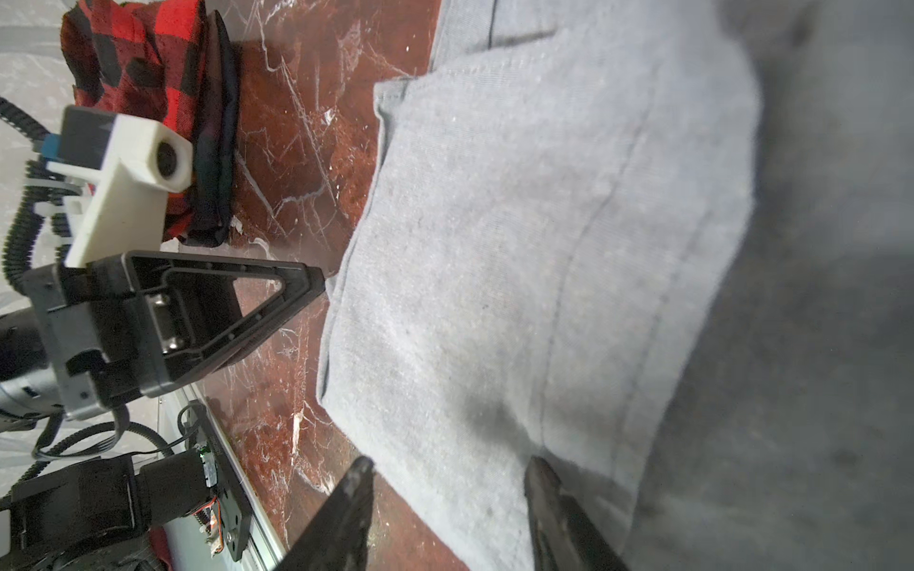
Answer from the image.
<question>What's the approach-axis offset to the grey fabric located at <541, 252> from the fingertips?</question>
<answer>2.3 centimeters</answer>
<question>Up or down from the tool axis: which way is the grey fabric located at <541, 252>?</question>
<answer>up</answer>
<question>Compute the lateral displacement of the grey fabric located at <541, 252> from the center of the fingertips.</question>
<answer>right 2.8 centimeters</answer>
